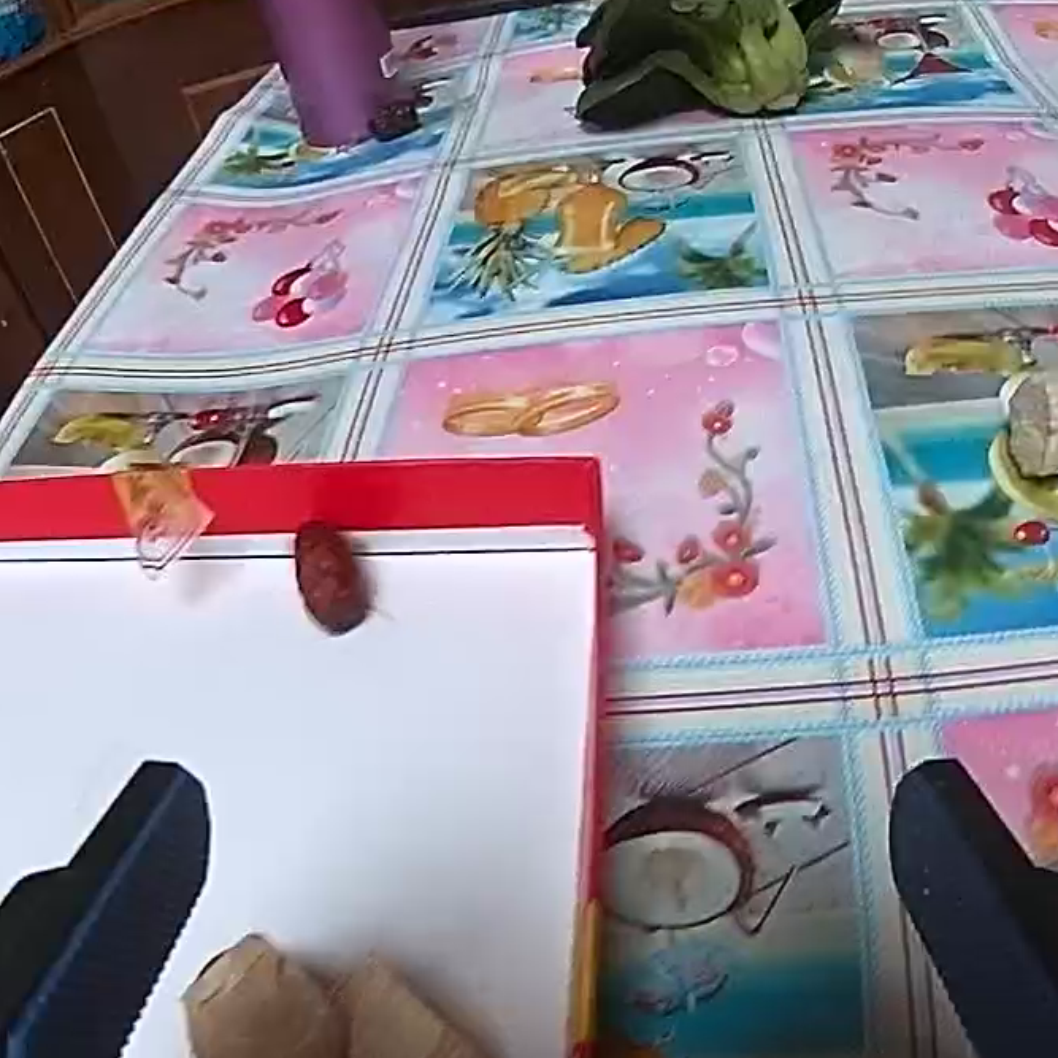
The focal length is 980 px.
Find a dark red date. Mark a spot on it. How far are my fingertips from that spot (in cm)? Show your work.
Where the fingertips would meet: pixel (543, 770), depth: about 13.1 cm
Dark red date: pixel (321, 554), depth: about 23.1 cm
Ahead = object depth - fingertip depth = 23.1 - 13.1 = 10.0 cm
Right of the fingertips: about -5.4 cm
Down from the fingertips: about -2.6 cm
Straight-line distance = sqrt(ahead^2 + right^2 + down^2) = sqrt(10.0^2 + (-5.4)^2 + (-2.6)^2) = 11.7 cm
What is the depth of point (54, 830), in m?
0.201
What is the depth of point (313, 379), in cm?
32.7
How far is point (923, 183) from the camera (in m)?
0.349
